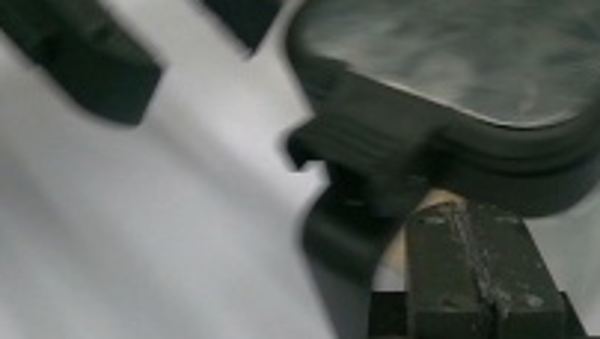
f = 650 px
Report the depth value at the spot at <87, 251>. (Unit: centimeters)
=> 24.1
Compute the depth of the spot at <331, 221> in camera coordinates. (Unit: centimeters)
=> 10.4
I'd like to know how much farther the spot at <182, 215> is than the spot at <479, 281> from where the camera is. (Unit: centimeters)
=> 16.1
